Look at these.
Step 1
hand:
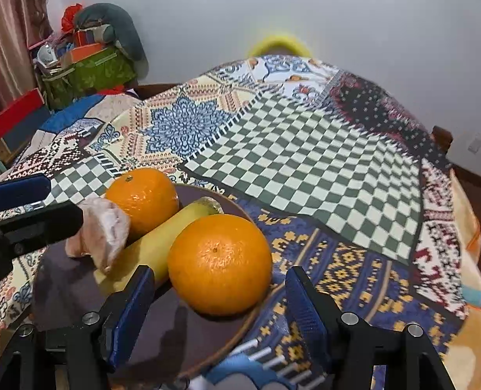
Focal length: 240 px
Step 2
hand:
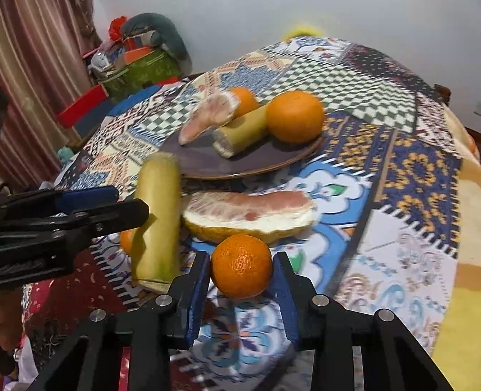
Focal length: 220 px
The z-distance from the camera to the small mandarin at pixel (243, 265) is 11.1 cm.
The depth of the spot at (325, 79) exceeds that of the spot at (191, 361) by 25.7 cm.
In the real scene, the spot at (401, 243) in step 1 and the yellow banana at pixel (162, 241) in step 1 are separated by 20.9 cm, point to point.
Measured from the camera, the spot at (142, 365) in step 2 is 4.3 cm away.
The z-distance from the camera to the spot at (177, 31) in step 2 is 126.2 cm.
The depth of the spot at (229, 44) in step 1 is 115.2 cm.
